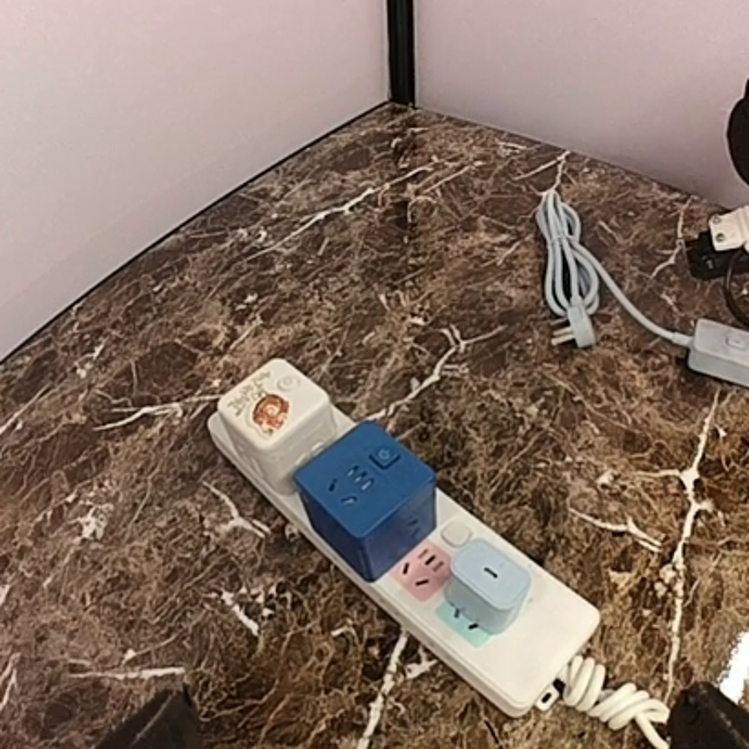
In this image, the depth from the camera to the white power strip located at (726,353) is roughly 49cm.
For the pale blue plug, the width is 4cm.
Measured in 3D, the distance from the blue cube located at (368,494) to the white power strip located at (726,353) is 33cm.
